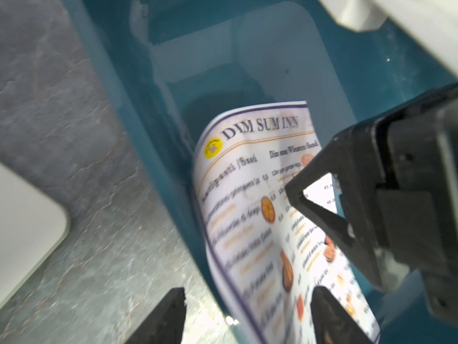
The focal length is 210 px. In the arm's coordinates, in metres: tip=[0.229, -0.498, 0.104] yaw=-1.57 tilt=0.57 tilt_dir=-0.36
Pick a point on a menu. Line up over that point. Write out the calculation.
Menu: pixel (273, 255)
Where the gripper would land: (221, 250)
Offset right in the picture ~ 0.022 m
Offset up in the picture ~ 0.012 m, after correcting for the viewing angle (in raw pixels, the point is below the landing spot)
Picture right, in the arm's axes = (cos(yaw), sin(yaw)) = (cos(-1.57), sin(-1.57)) = (0.001, -1.000)
Picture up, in the arm's axes = (-sin(yaw), cos(yaw)) = (1.000, 0.001)
Move = offset right * picture right + offset up * picture up = 0.022 * (0.001, -1.000) + 0.012 * (1.000, 0.001) = (0.012, -0.022) m
Goal = tip + move = (0.229, -0.498) + (0.012, -0.022) = (0.241, -0.520) m
Distance to move = sqrt(0.012**2 + (-0.022)**2) = 0.025 m
Lined up already (within 0.02 m)? 0.025 >= 0.02, so no
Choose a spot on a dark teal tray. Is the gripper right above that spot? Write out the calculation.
Dark teal tray: pixel (191, 55)
Where the gripper would land: (221, 250)
Offset right in the picture ~ -0.026 m
Offset up in the picture ~ 0.146 m
Picture right, in the arm's axes = (cos(yaw), sin(yaw)) = (cos(-1.57), sin(-1.57)) = (0.001, -1.000)
Picture up, in the arm's axes = (-sin(yaw), cos(yaw)) = (1.000, 0.001)
Move = offset right * picture right + offset up * picture up = -0.026 * (0.001, -1.000) + 0.146 * (1.000, 0.001) = (0.146, 0.026) m
Goal = tip + move = (0.229, -0.498) + (0.146, 0.026) = (0.375, -0.472) m
Distance to move = sqrt(0.146**2 + 0.026**2) = 0.148 m
Lined up (within 0.02 m)? 0.148 >= 0.02, so no
